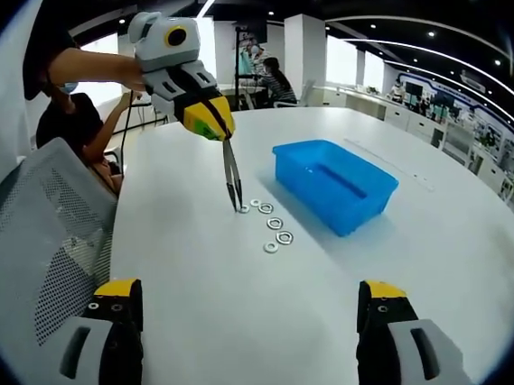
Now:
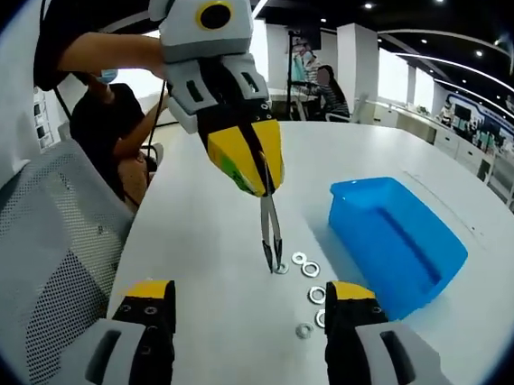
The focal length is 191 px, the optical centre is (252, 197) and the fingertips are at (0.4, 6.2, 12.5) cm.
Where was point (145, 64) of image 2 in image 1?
[121, 76]
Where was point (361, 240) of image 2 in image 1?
[301, 182]
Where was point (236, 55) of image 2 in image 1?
[190, 62]
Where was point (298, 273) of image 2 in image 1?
[257, 212]
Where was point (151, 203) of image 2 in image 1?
[128, 189]
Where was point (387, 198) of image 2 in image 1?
[325, 157]
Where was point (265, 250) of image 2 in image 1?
[229, 190]
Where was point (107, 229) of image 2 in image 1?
[96, 215]
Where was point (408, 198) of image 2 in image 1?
[341, 152]
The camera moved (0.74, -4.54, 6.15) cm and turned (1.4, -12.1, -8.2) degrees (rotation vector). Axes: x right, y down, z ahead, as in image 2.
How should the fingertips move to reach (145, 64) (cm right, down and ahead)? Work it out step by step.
Same point in image 1: (121, 76)
Lens distortion: too large to triangulate
Estimated depth ~ 13.8 cm
Right of the camera ~ -11.0 cm
Down from the camera ~ -13.8 cm
From the fingertips = (right, down, depth) - fingertips = (-11.0, -13.8, 13.8) - (0.4, 6.2, 12.5) = (-11.4, -20.0, 1.3) cm
If I closed now, would that point be between the fingertips? no
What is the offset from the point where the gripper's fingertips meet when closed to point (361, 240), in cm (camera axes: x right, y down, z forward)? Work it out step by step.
Same point in image 1: (301, 182)
Lens distortion: too large to triangulate
Estimated depth ~ 16.4 cm
Right of the camera ~ 10.9 cm
Down from the camera ~ 4.2 cm
From the fingertips = (right, down, depth) - fingertips = (10.9, 4.2, 16.4) - (0.4, 6.2, 12.5) = (10.5, -2.0, 3.9) cm
If I closed now, would that point be between the fingertips? no
